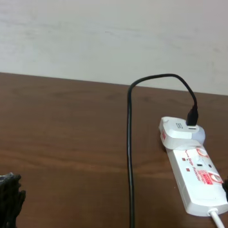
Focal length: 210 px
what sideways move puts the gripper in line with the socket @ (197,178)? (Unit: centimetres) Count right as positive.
+11.3
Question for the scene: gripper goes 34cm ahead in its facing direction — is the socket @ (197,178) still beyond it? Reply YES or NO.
NO
